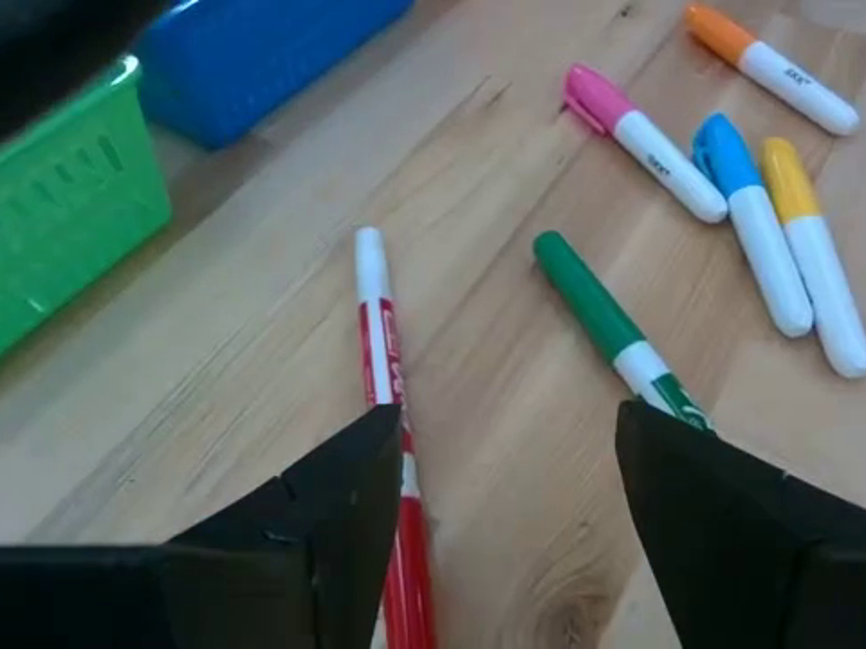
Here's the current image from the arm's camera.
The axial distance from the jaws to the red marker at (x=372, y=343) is fifty-three millimetres.
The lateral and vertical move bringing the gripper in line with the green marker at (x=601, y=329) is twenty-eight millimetres right and one millimetre up.
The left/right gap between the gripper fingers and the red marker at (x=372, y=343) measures thirty-five millimetres left.
